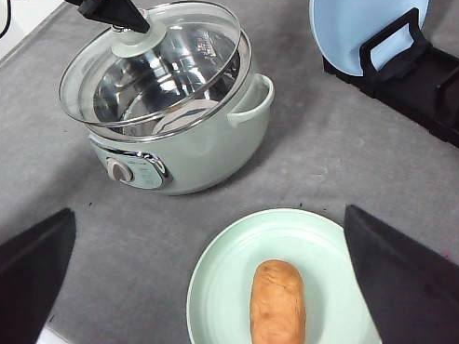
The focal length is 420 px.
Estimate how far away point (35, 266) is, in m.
0.100
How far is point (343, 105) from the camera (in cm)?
60.1
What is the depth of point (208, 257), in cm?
48.3
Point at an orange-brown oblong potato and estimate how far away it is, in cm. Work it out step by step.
Location: (276, 302)
Opposite edges: (250, 301), (303, 301)
Span in pixels = 303 - 250 = 53 px
Physical span ≈ 5.0 cm
Distance = focal length * physical span / span in pixels = 420 * 5.0 / 53 = 39.6 cm
